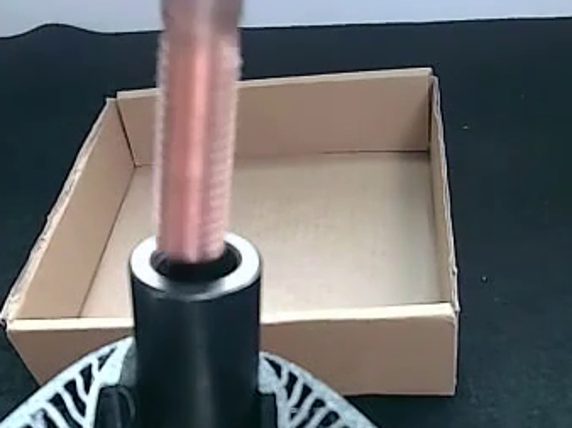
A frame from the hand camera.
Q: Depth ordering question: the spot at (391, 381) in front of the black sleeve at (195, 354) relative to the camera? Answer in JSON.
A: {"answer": false}
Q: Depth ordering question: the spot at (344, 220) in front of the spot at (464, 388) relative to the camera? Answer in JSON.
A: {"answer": false}
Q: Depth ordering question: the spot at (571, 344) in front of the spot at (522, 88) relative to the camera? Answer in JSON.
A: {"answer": true}
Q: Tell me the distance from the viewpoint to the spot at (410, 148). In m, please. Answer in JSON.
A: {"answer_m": 0.374}
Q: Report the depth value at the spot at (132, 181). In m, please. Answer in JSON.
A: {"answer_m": 0.381}
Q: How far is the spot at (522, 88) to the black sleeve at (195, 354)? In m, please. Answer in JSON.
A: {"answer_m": 0.354}
